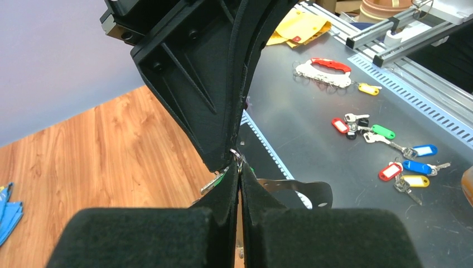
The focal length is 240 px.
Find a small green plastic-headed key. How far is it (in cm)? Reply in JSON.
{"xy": [380, 129], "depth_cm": 52.7}
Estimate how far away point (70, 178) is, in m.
0.59
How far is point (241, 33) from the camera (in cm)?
12.1
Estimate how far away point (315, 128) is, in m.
0.57
